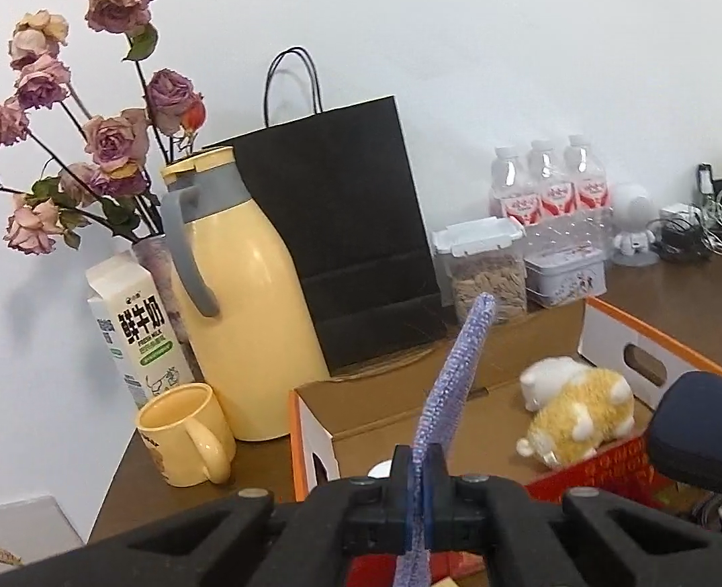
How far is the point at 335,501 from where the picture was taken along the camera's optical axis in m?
0.092

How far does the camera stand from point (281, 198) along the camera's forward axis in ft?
2.065

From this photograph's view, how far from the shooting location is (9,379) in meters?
0.749

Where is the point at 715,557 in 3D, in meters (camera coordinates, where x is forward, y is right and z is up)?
(0.054, 0.053, -0.040)

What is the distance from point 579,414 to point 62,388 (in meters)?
0.817

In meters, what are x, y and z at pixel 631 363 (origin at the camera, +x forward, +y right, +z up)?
(0.433, 0.262, -0.066)

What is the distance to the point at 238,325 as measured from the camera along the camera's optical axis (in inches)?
19.69

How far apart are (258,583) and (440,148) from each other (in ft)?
2.387

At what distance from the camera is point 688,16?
26.76 inches

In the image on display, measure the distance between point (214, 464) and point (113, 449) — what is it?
49.0 cm

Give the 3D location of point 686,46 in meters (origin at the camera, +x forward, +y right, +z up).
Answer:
(0.698, 0.578, 0.474)

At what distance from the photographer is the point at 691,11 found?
67.7 centimetres

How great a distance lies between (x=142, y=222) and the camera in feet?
1.989

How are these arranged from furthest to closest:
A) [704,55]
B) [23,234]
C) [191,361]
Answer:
[704,55]
[191,361]
[23,234]

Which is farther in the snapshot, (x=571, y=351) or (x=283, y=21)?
(x=283, y=21)

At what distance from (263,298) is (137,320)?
18.8cm

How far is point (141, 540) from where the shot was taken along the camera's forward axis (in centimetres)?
7.3

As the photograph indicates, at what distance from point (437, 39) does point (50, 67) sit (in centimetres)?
53.0

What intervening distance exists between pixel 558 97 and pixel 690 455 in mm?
690

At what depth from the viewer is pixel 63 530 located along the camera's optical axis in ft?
2.751

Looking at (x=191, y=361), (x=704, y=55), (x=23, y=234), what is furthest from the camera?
(x=704, y=55)

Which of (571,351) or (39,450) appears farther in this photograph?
(39,450)

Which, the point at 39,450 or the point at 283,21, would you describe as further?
the point at 39,450
